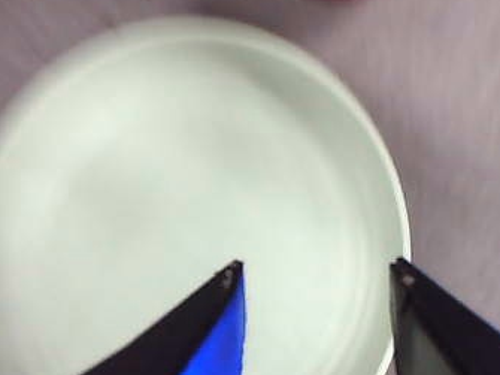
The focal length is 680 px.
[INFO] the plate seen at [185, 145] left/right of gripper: left
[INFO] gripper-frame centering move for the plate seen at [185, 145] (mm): 60 left, then 35 down
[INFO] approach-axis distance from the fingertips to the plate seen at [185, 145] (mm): 179
